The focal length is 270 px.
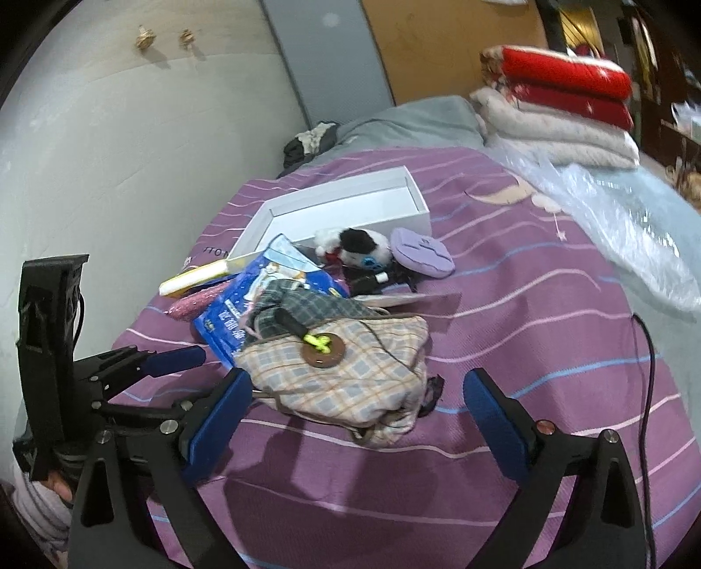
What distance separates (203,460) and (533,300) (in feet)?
0.724

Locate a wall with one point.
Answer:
[131,153]

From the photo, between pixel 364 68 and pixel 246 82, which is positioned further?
pixel 364 68

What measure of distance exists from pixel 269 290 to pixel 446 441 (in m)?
0.157

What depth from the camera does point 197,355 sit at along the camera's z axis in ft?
0.654

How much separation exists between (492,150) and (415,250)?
17.54 inches

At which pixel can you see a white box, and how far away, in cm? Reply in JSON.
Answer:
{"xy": [350, 205], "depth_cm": 43.7}

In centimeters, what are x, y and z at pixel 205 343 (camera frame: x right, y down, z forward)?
(-16.6, 5.4, 26.0)

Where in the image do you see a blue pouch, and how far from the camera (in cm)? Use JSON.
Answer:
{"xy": [228, 315], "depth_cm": 22.9}

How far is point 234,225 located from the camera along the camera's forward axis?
1.506 ft

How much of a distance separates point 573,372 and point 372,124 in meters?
0.938

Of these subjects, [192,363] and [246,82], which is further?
[246,82]

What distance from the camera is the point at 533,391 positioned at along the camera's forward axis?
13.0cm

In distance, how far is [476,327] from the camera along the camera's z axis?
19.3 cm

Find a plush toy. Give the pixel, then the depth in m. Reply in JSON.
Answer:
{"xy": [359, 247], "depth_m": 0.238}

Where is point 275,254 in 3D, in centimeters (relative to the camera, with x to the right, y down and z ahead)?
(-7.8, -3.8, 24.8)

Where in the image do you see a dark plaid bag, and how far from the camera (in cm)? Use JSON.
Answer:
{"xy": [306, 301], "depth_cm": 17.6}

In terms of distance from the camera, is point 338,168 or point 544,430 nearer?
point 544,430

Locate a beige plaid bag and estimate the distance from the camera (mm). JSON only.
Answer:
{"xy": [350, 372], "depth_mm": 131}

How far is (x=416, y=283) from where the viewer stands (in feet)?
0.816

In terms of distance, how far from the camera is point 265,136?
846 millimetres

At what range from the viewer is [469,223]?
286 millimetres

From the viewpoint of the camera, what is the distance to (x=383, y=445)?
141 millimetres
